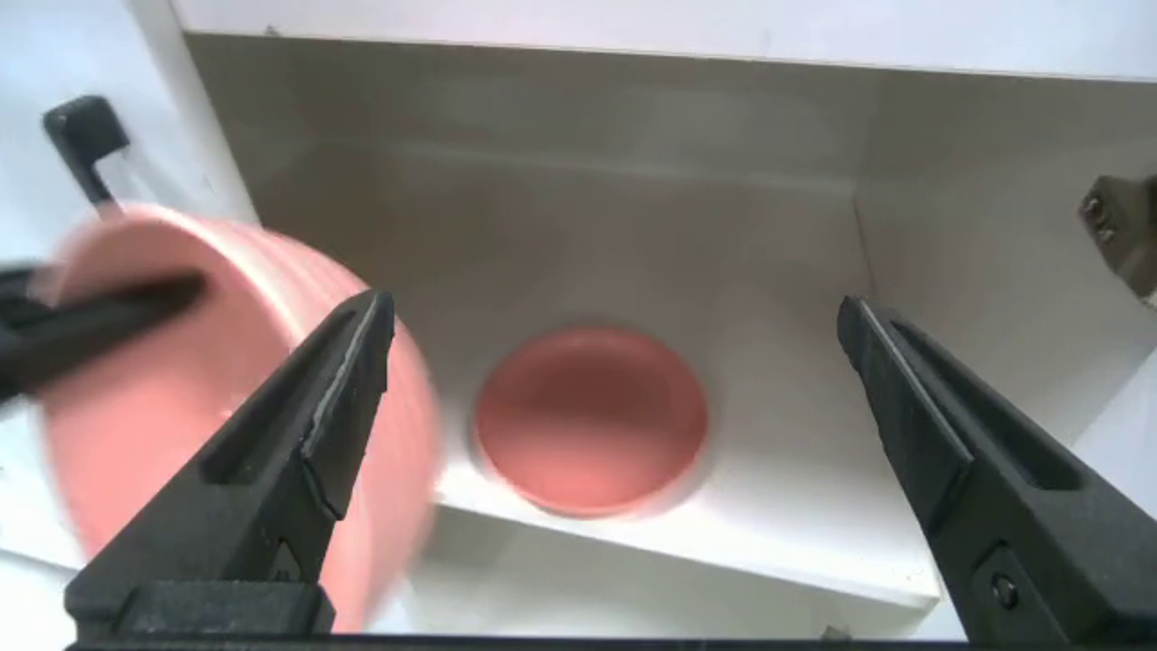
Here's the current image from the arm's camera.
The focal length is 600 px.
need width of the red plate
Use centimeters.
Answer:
About 16.0cm.
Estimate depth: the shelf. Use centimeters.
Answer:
About 43.1cm.
